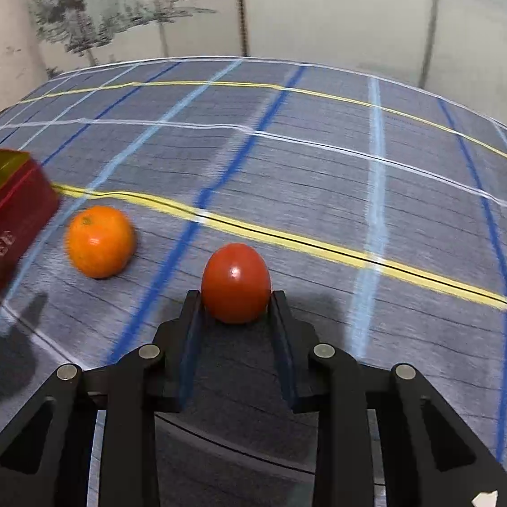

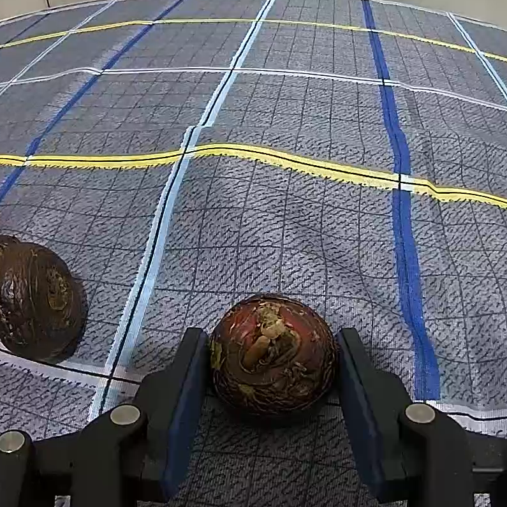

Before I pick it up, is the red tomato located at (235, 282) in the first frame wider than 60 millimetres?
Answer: Nope.
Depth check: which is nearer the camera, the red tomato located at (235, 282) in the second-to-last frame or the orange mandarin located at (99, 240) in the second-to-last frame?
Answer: The red tomato.
